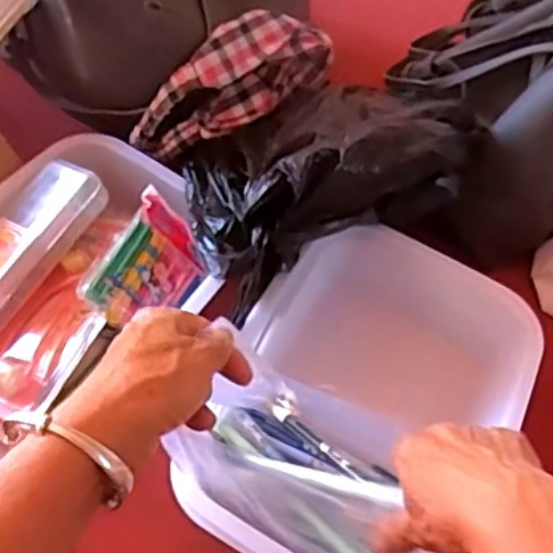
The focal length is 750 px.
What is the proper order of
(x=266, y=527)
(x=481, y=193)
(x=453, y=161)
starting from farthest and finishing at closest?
(x=481, y=193)
(x=453, y=161)
(x=266, y=527)

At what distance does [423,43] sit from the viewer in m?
0.798

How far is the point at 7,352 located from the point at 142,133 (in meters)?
0.233

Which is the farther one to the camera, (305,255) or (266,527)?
(305,255)

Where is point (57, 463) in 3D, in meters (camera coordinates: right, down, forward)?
(-0.086, 0.074, 0.296)

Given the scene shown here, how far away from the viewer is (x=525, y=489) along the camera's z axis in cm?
34.4

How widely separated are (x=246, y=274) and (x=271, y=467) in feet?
0.470

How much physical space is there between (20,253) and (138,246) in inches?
3.88

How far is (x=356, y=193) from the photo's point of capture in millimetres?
585

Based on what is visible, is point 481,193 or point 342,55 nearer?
point 481,193

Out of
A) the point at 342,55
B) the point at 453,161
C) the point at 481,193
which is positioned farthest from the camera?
the point at 342,55

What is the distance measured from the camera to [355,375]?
2.400 feet

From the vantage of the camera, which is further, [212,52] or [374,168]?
[212,52]

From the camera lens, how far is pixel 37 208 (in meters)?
0.655

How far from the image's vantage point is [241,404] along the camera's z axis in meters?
0.549

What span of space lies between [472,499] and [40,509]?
0.634 feet

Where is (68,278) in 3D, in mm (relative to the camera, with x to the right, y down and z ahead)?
(-183, 2, 650)

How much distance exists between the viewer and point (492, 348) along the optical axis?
0.666m

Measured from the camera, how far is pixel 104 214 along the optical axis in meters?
0.686

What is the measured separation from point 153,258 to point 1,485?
1.171 feet

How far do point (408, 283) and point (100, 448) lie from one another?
44.4 cm

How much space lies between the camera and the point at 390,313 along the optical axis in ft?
2.358

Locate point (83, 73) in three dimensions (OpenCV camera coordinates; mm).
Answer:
(-177, -185, 669)
